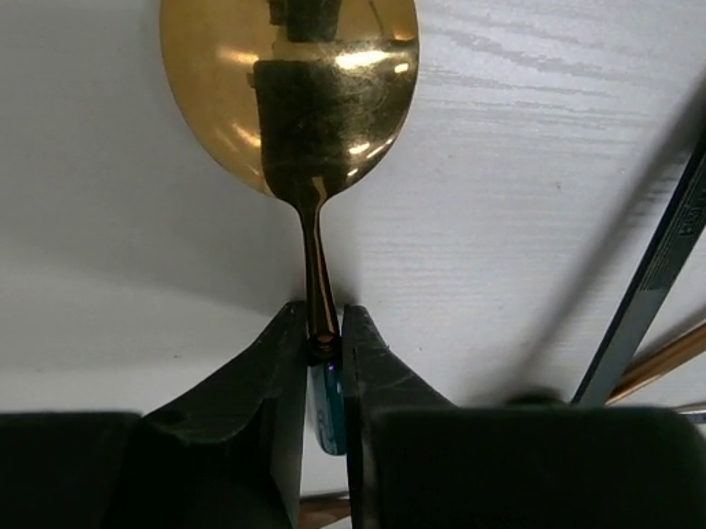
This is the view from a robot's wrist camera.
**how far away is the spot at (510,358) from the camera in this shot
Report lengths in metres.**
Approx. 0.184 m

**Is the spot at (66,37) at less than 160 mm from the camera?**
Yes

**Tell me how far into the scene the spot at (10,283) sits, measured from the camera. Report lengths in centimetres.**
Approx. 12.7 cm

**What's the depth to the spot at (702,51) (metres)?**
Approx. 0.100 m

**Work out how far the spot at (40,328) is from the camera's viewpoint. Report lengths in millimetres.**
Approx. 142 mm

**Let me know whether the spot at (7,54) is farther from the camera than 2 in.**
Yes

